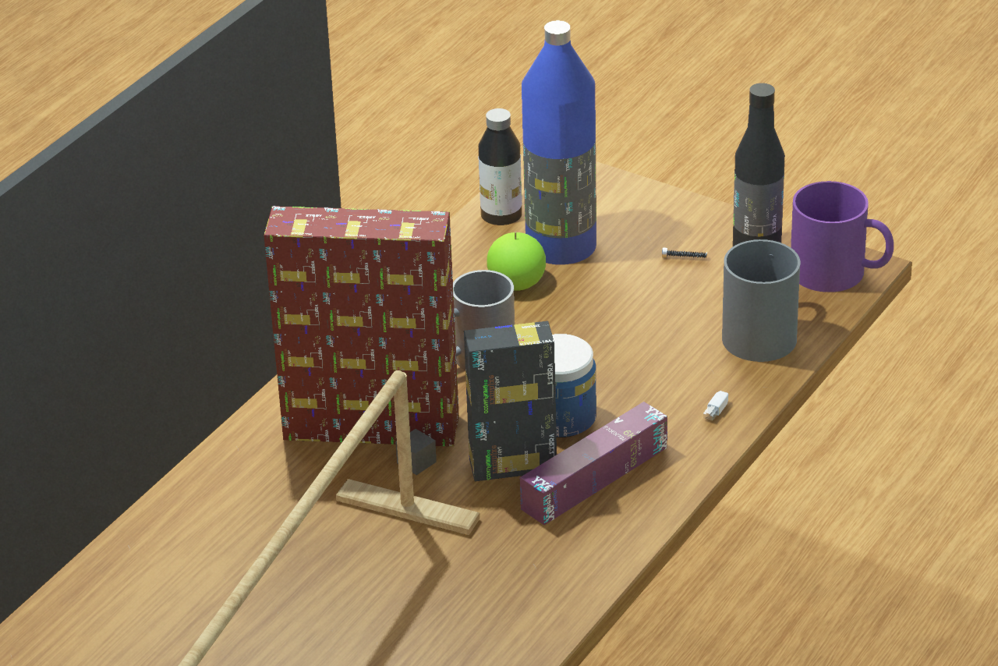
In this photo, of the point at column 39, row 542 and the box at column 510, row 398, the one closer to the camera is the box at column 510, row 398.
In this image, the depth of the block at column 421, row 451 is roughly 3.1 meters.
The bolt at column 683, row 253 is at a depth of 3.5 meters.
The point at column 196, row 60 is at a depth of 3.5 meters.
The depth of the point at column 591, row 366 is 3.2 meters.
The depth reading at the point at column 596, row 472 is 3.1 meters.
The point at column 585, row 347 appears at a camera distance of 3.2 meters.
